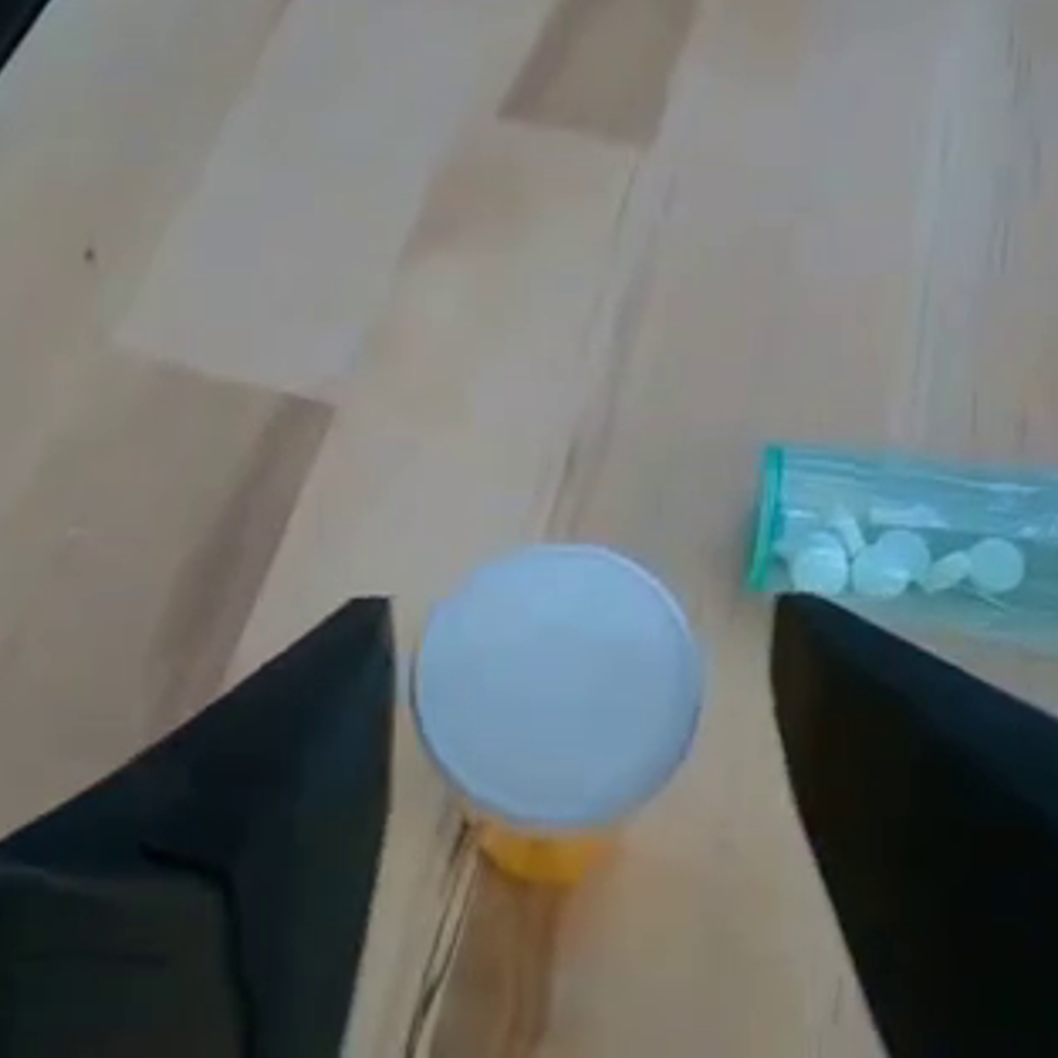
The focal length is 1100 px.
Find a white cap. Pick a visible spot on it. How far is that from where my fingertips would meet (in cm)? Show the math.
Where the fingertips would meet: at (606, 637), depth ≈ 10.9 cm
White cap: at (556, 684), depth ≈ 9.9 cm
Forward = object depth - fingertip depth = 9.9 - 10.9 = -1.0 cm
Right of the fingertips ≈ -0.5 cm
Down from the fingertips ≈ 0.3 cm
Total distance = sqrt(forward^2 + right^2 + down^2) = sqrt((-1.0)^2 + (-0.5)^2 + 0.3^2) = 1.2 cm
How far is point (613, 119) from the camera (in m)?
0.212
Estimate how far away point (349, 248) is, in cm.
19.8
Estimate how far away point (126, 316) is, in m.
0.192
